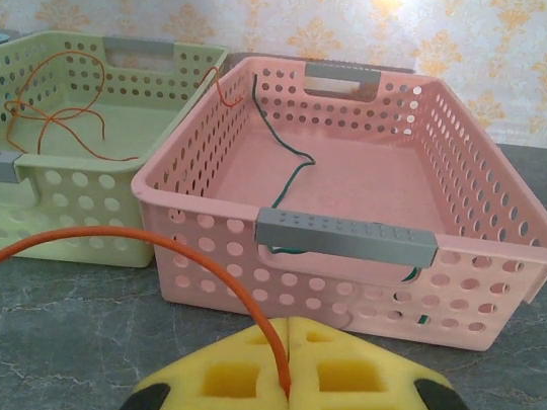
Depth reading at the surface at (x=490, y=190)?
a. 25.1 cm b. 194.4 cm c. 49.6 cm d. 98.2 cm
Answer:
a
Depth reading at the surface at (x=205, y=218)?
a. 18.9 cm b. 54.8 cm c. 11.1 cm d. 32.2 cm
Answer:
a
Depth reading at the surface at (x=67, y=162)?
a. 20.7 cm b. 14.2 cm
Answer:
a
